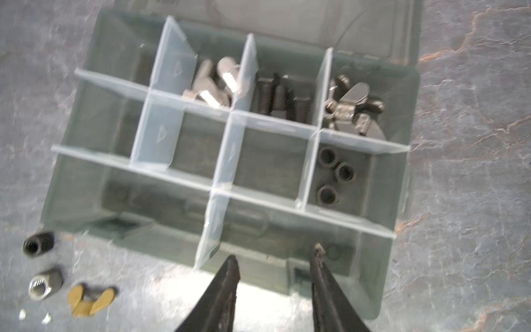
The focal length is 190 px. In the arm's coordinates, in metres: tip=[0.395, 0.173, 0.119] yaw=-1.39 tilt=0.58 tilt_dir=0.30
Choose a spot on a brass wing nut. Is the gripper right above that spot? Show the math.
Brass wing nut: pixel (83, 308)
Spot straight below the gripper: (277, 222)
Offset right in the picture ≈ -0.200 m
Offset up in the picture ≈ -0.081 m
Picture right, in the arm's axes = (cos(yaw), sin(yaw)) = (cos(-1.39), sin(-1.39)) = (0.180, -0.984)
Picture up, in the arm's axes = (-sin(yaw), cos(yaw)) = (0.984, 0.180)
Move = offset right × picture right + offset up × picture up = -0.200 × (0.180, -0.984) + (-0.081) × (0.984, 0.180) = (-0.116, 0.182) m
New position = tip + move = (0.395, 0.173) + (-0.116, 0.182) = (0.279, 0.355) m
Distance to move = √((-0.116)² + 0.182²) = 0.216 m
Lined up (within 0.02 m)? 0.216 ≥ 0.02, so no
